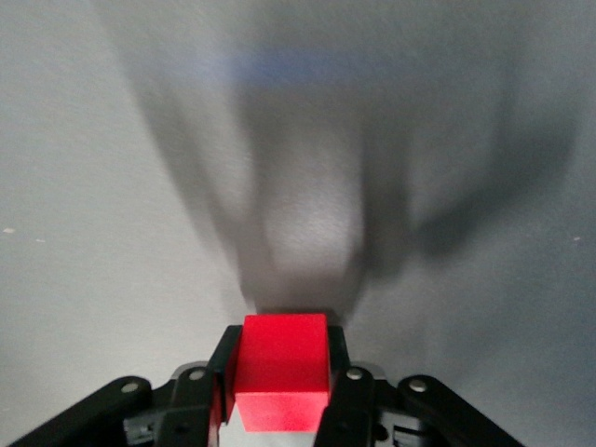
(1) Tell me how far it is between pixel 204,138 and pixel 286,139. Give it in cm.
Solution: 2.9cm
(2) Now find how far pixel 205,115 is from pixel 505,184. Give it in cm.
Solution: 10.7cm
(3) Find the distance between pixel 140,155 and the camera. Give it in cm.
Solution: 13.3cm
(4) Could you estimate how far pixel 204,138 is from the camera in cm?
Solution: 12.7cm
